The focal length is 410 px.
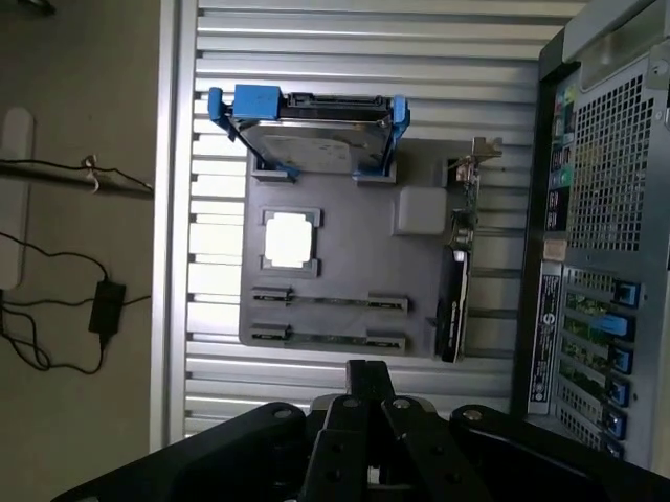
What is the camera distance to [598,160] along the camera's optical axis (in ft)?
0.967

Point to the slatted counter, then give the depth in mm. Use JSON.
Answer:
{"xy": [314, 47], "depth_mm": 395}

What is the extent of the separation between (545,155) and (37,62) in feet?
5.027

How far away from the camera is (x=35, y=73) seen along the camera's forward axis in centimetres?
127.8

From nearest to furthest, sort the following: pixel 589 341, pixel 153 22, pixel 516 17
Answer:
pixel 589 341 < pixel 516 17 < pixel 153 22

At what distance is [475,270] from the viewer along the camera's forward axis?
395 millimetres

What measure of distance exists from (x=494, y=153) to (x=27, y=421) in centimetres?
163.8

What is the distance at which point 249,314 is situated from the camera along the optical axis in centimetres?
40.3

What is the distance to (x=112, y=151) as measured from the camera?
1.267 metres

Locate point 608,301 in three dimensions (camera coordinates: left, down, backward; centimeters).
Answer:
(-18.3, 3.1, -27.2)

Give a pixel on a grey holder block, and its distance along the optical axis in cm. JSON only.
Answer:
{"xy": [357, 268], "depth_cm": 39.3}

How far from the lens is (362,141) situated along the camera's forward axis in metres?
0.271

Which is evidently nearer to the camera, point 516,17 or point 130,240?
point 516,17

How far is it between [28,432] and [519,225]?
1611 mm

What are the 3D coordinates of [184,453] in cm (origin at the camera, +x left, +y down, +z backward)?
(3.1, 4.1, -8.5)

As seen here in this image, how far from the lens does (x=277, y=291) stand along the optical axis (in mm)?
376

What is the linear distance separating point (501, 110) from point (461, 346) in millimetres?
226

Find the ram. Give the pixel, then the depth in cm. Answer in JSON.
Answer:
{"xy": [329, 338], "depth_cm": 39.9}

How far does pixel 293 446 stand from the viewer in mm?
99
